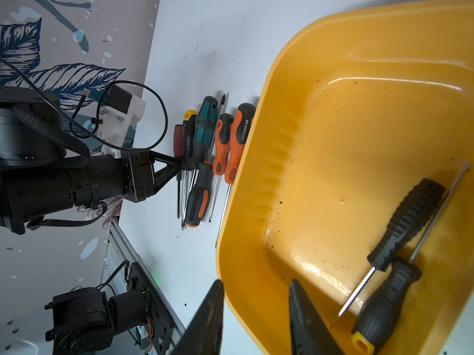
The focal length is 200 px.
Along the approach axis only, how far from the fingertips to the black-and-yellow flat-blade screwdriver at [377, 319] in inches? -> Roughly 1.0in ahead of the tips.
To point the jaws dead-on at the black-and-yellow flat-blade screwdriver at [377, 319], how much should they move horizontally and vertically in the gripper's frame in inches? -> Roughly 3.6in to the right and 2.6in down.
